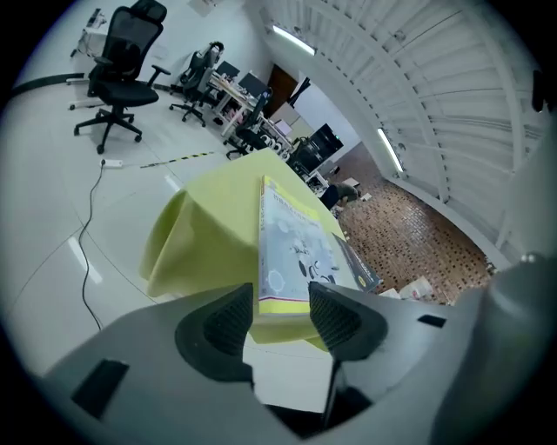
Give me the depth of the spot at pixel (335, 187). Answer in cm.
That's 216.6 centimeters.
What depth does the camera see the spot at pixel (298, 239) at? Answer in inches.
The spot at pixel (298, 239) sits about 8.9 inches away.
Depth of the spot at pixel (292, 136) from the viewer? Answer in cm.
I'd estimate 527.3 centimeters.
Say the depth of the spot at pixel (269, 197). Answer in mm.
Close to 237 millimeters.
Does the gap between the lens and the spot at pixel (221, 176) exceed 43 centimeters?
no
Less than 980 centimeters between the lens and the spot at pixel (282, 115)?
yes
